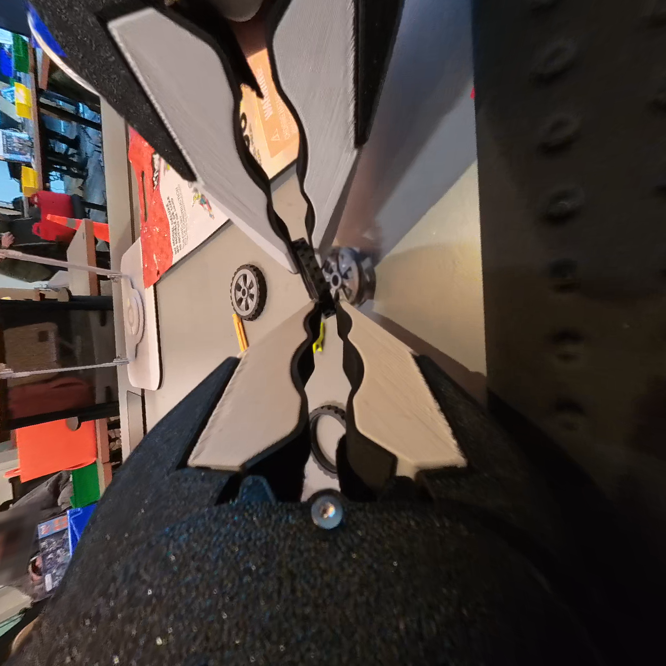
### please estimate depth for pixel x=429, y=231
Measure in mm.
134 mm

### Check: pixel x=390, y=374 nearer than 200 mm to camera? Reply YES or NO.
YES

### How far does the camera sit from pixel x=372, y=180? Measure in mm.
153 mm

